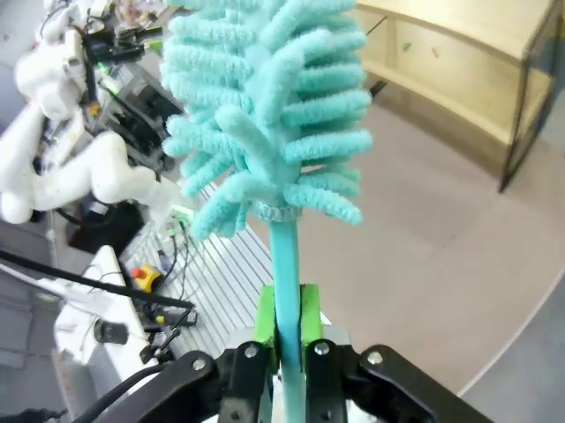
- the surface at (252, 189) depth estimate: 3.7in
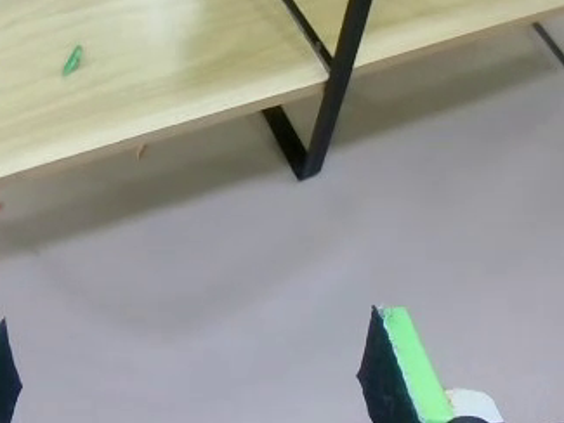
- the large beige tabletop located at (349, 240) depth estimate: 24.0in
